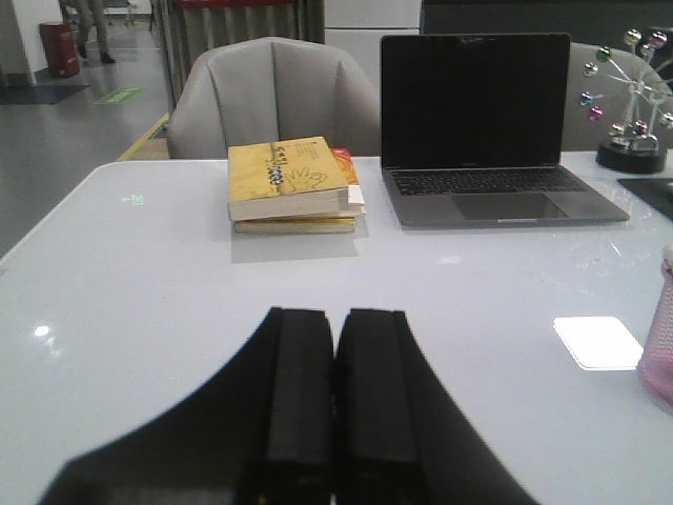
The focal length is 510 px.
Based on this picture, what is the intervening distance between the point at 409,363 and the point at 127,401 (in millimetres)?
373

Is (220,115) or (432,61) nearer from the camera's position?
(432,61)

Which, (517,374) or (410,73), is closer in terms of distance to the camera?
(517,374)

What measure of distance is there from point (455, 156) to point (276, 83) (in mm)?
526

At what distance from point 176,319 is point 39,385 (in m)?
0.12

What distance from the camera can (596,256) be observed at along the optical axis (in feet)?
1.99

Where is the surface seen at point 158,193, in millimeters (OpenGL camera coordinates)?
(-274, 55, -790)

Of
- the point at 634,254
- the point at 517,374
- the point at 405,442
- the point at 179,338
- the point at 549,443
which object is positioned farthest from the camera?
the point at 634,254

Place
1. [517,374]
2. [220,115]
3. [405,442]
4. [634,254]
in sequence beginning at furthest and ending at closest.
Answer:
[220,115], [634,254], [517,374], [405,442]

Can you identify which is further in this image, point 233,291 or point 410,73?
point 410,73

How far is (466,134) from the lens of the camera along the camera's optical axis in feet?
2.77

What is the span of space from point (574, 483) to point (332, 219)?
0.40 meters

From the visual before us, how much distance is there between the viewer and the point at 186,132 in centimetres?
107.8

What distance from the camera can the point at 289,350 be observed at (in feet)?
0.32

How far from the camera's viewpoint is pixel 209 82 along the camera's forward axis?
112.5cm

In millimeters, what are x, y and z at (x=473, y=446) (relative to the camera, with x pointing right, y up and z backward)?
(20, -31, -75)

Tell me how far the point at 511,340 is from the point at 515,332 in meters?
0.01

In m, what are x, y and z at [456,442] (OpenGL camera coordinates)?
(0.017, -0.031, -0.075)

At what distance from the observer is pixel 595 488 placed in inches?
13.17

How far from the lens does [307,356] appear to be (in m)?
0.10

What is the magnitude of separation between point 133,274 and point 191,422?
0.55 m

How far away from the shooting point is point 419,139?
2.766 feet

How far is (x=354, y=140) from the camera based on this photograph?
117.1 centimetres
